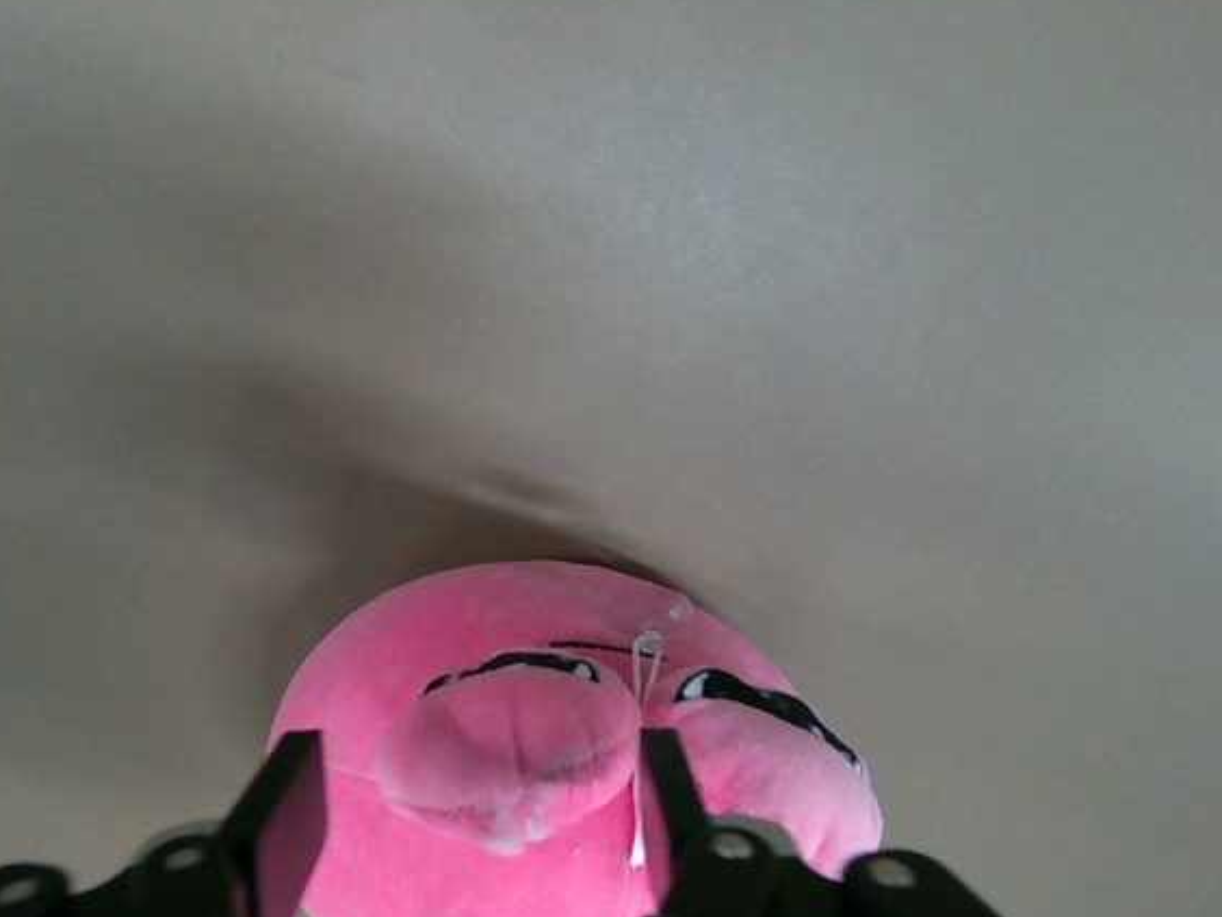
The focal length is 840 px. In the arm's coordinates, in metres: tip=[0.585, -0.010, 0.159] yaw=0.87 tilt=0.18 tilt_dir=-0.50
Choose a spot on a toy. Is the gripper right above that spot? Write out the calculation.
Toy: at (479, 701)
Going straight down, the gripper lands at: (480, 766)
Offset right in the image: about 0.000 m
Offset up in the image: about 0.008 m
Image right, in the arm's axes = (cos(yaw), sin(yaw)) = (cos(0.87), sin(0.87)) = (0.645, 0.764)
Image up, in the arm's axes = (-sin(yaw), cos(yaw)) = (-0.764, 0.645)
Move = offset right * image right + offset up * image up = 0.000 * (0.645, 0.764) + 0.008 * (-0.764, 0.645) = (-0.006, 0.005) m
Goal = tip + move = (0.585, -0.010) + (-0.006, 0.005) = (0.579, -0.005) m
Distance to move = sqrt((-0.006)^2 + 0.005^2) = 0.008 m
Lined up (within 0.02 m)? 0.008 < 0.02, so yes
